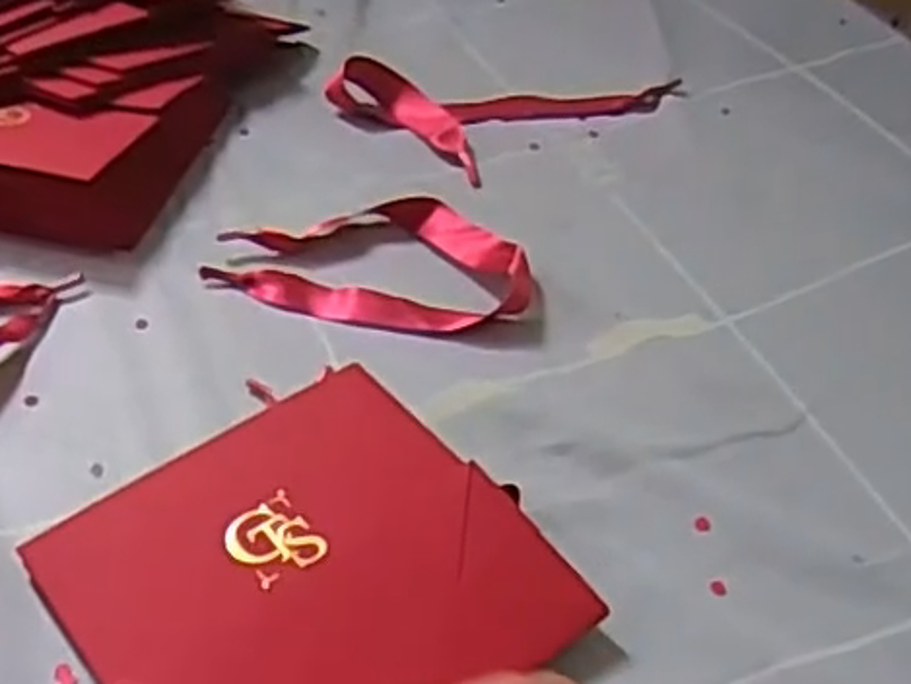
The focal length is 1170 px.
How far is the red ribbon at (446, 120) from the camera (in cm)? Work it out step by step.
Endpoints: (328, 82), (658, 107)
Real size ≈ 17.7 cm
Apparent size = √((658 - 328)² + (107 - 82)²) = 331 px
Depth = focal length · real size / apparent size = 1170 · 17.7 / 331 = 62.6 cm
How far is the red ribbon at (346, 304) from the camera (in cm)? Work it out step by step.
Endpoints: (198, 272), (532, 272)
Real size ≈ 14.6 cm
Apparent size = 532 - 198 = 334 px
Depth = focal length · real size / apparent size = 1170 · 14.6 / 334 = 51.1 cm
